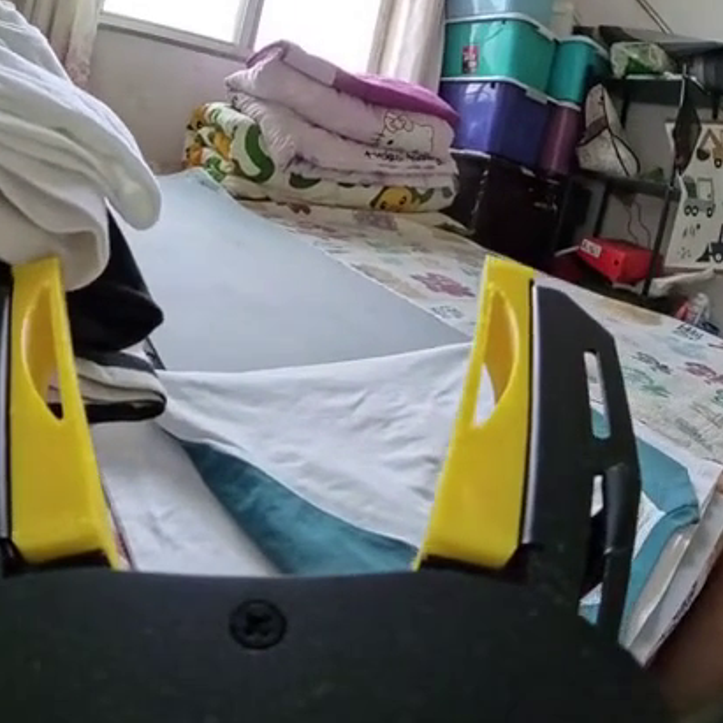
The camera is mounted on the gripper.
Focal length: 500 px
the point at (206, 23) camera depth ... 216 centimetres
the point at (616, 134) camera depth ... 242 centimetres
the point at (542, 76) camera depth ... 241 centimetres
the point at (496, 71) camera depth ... 232 centimetres
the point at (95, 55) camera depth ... 181 centimetres
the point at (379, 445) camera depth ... 49 centimetres
